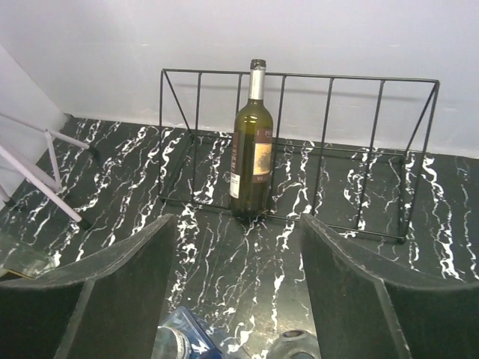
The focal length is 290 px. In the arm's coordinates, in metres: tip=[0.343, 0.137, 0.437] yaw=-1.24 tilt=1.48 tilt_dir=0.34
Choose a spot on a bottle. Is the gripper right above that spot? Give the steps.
Bottle: pixel (253, 123)
Where the gripper would land: (277, 338)
Error right in the picture ≈ -0.010 m
Error up in the picture ≈ 0.324 m
Picture right, in the arm's axes = (cos(yaw), sin(yaw)) = (cos(-1.24), sin(-1.24)) = (0.325, -0.946)
Picture up, in the arm's axes = (-sin(yaw), cos(yaw)) = (0.946, 0.325)
Move = error right × picture right + error up × picture up = -0.010 × (0.325, -0.946) + 0.324 × (0.946, 0.325) = (0.303, 0.115) m
Target = tip + move = (0.343, 0.137) + (0.303, 0.115) = (0.646, 0.252) m
Distance to move = √(0.303² + 0.115²) = 0.324 m
Lined up (within 0.02 m)? 0.324 ≥ 0.02, so no
